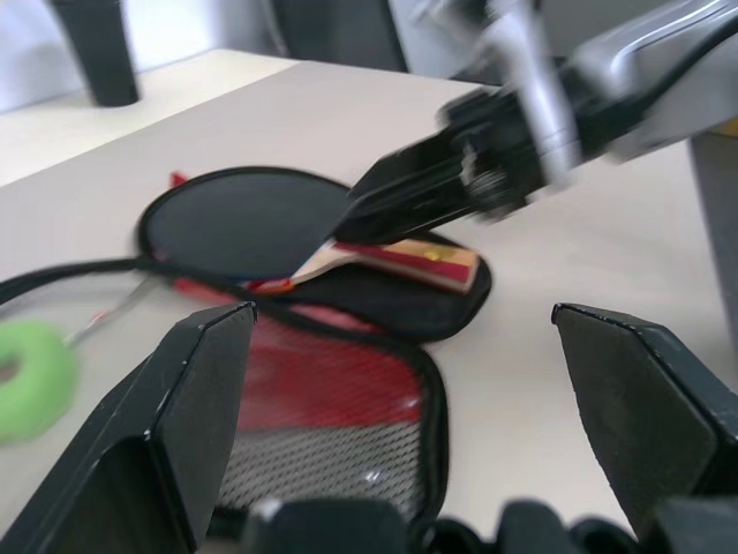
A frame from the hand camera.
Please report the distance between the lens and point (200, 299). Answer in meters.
0.299

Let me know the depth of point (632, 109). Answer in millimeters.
192

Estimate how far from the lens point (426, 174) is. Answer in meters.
0.206

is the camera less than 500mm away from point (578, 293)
yep

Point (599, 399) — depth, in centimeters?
8.6

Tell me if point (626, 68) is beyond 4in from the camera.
yep

